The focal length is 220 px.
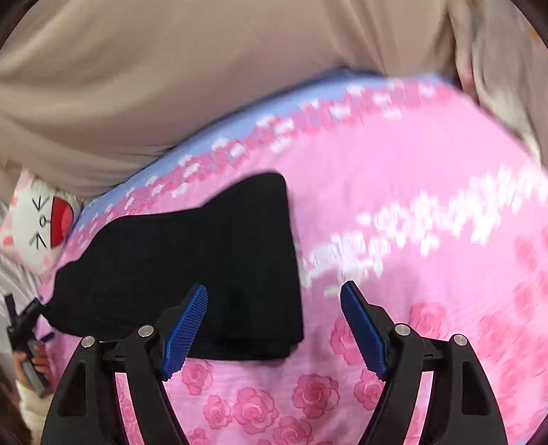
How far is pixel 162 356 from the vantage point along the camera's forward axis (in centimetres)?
6.0

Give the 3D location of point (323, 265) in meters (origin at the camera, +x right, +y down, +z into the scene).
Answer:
(0.043, 0.037, 0.185)

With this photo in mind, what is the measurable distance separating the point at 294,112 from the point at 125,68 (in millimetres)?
341

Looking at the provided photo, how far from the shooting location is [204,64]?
300 millimetres

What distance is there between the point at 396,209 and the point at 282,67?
0.344 m

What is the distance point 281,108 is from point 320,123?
4.72 inches

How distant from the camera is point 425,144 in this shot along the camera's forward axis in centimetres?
22.7

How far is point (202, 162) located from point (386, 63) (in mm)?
436

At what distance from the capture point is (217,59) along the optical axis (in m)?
0.298

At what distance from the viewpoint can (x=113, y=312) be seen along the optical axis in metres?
0.233

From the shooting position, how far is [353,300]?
0.095 m

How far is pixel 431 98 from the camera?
28.0cm

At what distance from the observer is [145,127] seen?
394 mm

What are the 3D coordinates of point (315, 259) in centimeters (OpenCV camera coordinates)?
(3.7, 3.3, 19.1)

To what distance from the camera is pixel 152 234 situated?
0.289 meters

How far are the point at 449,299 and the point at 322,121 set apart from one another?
0.314m

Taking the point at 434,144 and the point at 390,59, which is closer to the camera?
the point at 434,144

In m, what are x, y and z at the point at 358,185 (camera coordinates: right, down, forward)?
(0.092, -0.041, 0.226)

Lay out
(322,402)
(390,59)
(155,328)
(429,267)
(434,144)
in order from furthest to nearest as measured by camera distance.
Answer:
(390,59) > (434,144) > (429,267) > (322,402) > (155,328)

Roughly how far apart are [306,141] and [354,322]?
0.909 feet

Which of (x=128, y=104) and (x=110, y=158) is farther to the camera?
(x=110, y=158)

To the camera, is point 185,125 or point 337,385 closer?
point 337,385

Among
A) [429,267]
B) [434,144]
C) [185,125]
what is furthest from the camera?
[185,125]
